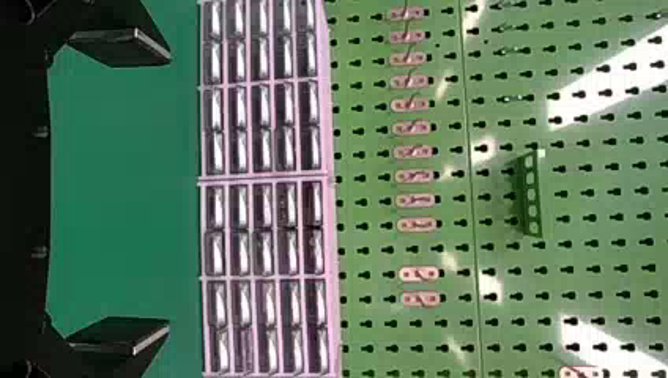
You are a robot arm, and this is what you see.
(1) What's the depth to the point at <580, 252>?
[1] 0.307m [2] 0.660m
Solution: 2
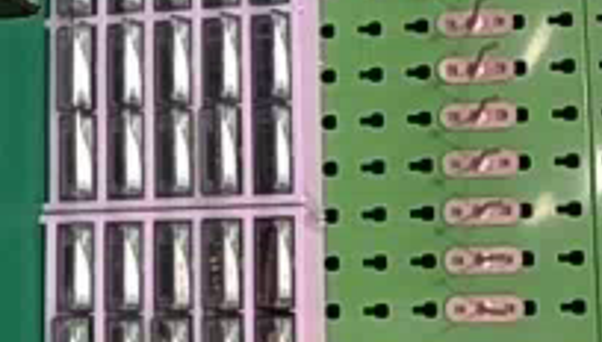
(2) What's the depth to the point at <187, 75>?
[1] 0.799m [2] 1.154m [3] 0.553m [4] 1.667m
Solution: 3
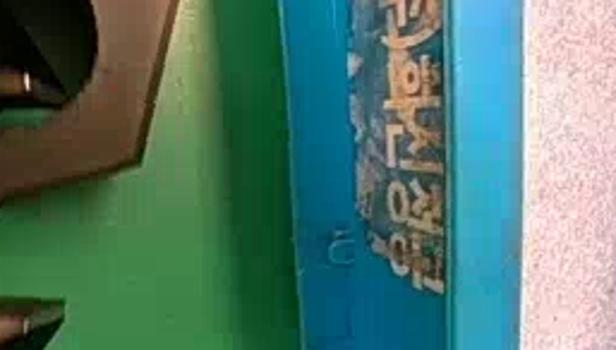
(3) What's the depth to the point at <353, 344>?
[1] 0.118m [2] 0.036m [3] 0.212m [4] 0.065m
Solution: 3
